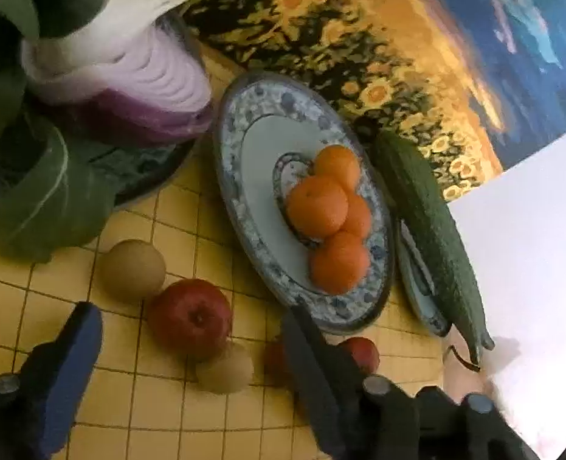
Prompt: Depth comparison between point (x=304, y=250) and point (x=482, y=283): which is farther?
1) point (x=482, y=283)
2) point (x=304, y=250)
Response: 1) point (x=482, y=283)

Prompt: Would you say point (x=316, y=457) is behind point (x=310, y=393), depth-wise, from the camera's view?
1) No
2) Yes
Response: 2) Yes

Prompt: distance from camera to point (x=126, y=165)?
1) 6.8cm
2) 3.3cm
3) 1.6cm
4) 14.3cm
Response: 4) 14.3cm

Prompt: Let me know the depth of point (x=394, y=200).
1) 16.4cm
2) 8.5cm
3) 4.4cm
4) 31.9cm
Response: 4) 31.9cm

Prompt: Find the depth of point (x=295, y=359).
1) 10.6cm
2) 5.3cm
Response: 1) 10.6cm

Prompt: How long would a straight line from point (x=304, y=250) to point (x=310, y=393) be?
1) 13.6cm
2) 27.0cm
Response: 1) 13.6cm

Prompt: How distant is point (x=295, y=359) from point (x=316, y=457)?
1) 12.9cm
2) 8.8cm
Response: 1) 12.9cm

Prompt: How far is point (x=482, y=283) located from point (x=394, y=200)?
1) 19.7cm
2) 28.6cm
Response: 2) 28.6cm

